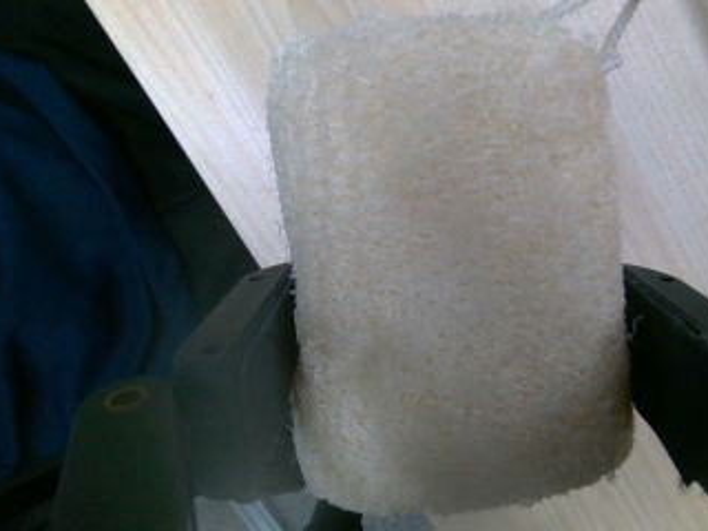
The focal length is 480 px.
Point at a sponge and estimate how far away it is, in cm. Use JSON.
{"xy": [439, 113], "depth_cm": 6.8}
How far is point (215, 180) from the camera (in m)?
0.191
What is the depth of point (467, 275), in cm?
7.3
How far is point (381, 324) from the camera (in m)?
0.075
